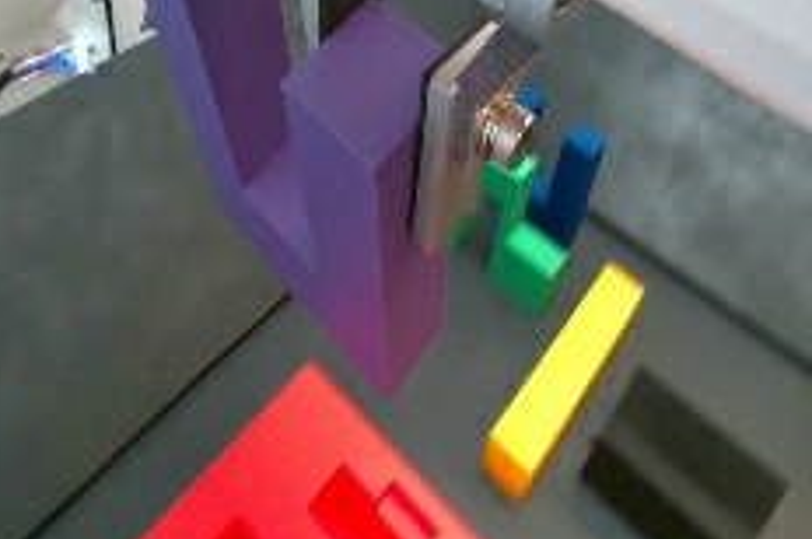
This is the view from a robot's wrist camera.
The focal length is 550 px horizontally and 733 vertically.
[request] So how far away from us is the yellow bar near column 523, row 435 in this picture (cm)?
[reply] 41.7 centimeters.
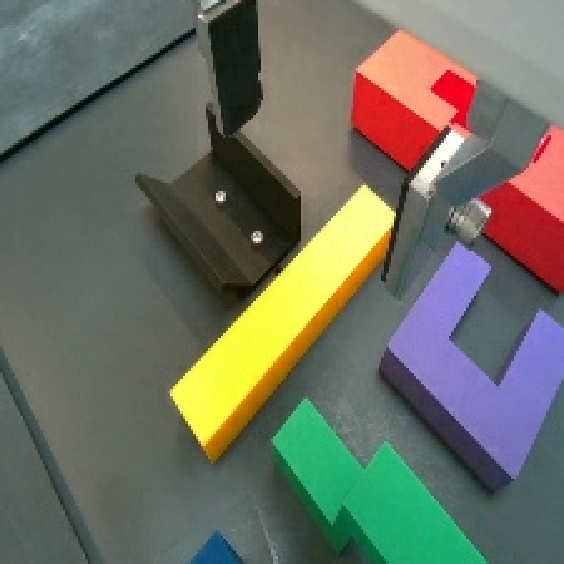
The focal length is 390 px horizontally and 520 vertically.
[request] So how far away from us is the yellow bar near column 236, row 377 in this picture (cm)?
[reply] 26.0 centimeters.
